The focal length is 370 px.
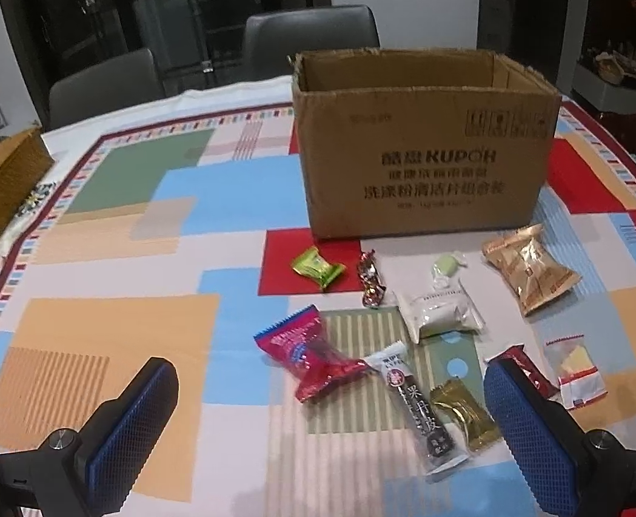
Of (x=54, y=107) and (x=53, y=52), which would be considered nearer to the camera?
(x=54, y=107)

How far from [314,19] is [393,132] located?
2.669 ft

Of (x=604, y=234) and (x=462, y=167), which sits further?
(x=604, y=234)

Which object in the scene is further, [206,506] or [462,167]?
[462,167]

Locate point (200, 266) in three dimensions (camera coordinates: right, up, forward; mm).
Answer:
(-119, -8, 368)

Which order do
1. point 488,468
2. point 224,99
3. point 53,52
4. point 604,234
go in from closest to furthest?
point 488,468, point 604,234, point 224,99, point 53,52

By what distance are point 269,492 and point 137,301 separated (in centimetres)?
22.7

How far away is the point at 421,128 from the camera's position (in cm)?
27.7

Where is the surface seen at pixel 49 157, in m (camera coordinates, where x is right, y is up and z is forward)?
(-0.569, 0.210, 0.617)

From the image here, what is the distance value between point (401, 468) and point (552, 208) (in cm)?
33.0

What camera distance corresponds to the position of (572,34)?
1813 millimetres

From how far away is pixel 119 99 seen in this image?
816 mm

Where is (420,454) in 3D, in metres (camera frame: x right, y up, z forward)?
(0.069, -0.134, 0.223)

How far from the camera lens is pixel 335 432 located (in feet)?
0.795

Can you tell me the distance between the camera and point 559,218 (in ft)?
1.176

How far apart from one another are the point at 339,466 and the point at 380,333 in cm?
11.3

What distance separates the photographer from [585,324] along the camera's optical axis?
0.878 ft

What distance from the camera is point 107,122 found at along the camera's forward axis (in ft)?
2.380

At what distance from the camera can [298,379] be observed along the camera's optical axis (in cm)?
27.5

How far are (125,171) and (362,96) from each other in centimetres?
44.5

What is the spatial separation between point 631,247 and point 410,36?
129.8cm

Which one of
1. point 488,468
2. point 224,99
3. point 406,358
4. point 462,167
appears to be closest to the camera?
point 488,468

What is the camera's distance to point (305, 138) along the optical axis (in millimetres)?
288
